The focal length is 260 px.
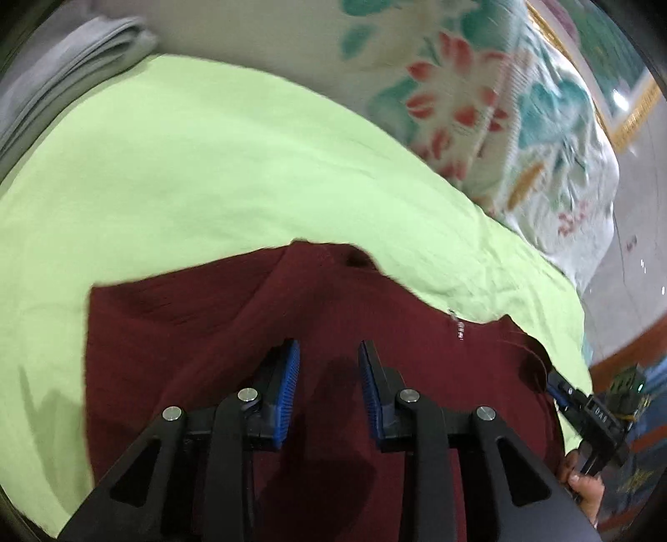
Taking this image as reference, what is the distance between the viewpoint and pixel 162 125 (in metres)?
0.15

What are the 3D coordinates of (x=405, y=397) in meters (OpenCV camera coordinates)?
(0.025, 0.037, 0.075)

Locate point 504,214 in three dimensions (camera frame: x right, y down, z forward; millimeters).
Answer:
(336, -128, 397)

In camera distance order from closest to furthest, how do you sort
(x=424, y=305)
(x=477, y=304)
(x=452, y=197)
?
(x=424, y=305) < (x=477, y=304) < (x=452, y=197)

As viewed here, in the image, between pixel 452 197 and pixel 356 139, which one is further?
pixel 452 197

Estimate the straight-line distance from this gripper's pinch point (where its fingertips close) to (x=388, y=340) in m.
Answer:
0.05

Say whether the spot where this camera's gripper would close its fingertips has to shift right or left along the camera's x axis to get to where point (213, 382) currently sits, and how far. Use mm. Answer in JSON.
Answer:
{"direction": "left", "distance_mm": 53}

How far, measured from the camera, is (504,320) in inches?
10.90

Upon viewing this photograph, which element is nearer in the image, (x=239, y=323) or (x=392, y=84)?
(x=239, y=323)

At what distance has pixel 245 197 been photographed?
17.0cm

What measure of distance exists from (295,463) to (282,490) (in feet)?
0.06

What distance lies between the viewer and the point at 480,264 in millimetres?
306

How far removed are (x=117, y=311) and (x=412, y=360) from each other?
0.594 feet

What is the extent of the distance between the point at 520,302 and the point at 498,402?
20.8 centimetres

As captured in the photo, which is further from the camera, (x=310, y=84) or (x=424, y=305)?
(x=310, y=84)

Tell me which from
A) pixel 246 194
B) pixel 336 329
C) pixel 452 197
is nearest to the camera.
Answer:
pixel 336 329

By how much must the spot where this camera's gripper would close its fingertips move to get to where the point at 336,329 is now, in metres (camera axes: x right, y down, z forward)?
(0.005, -0.007, 0.017)

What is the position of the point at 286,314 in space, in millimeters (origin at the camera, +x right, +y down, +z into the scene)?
(-23, 18, 138)

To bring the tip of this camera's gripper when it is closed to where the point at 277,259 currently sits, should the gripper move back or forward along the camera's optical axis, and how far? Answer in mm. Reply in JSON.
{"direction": "forward", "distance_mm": 24}

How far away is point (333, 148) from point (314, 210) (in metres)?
0.09

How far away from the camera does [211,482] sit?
0.04m

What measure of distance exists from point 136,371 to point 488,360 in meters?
0.28

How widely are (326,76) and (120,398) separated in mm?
359

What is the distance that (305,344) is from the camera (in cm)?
13.7

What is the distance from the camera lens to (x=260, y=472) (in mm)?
94

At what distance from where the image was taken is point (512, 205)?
383mm

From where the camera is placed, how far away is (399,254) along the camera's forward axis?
0.757 ft
